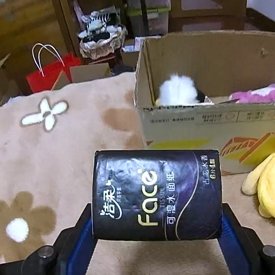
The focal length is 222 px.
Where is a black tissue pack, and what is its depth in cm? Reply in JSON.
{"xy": [157, 194], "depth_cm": 9.8}
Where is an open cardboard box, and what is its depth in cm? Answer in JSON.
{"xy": [247, 124], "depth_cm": 17.9}
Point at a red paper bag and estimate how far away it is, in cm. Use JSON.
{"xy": [53, 78], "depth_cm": 73.6}
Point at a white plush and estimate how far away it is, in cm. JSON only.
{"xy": [179, 90], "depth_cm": 27.0}
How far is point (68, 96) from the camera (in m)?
0.37
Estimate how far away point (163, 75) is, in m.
0.30
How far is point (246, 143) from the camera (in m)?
0.20
